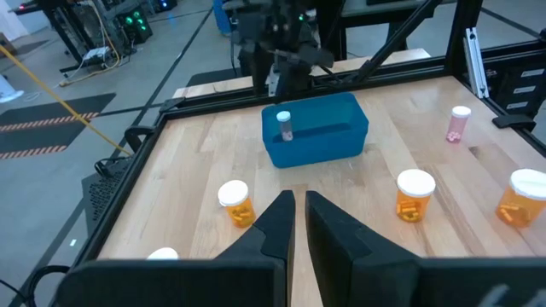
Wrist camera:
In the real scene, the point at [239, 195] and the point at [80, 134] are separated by 2.8m, point to point.
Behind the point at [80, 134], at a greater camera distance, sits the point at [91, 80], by 1.0m.
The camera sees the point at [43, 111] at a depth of 3.1m.
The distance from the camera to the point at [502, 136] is 0.5m.
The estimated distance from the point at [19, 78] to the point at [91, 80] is 1.6m.
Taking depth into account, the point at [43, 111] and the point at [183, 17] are 3.1m apart.
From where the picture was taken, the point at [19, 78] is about 4.2m away.
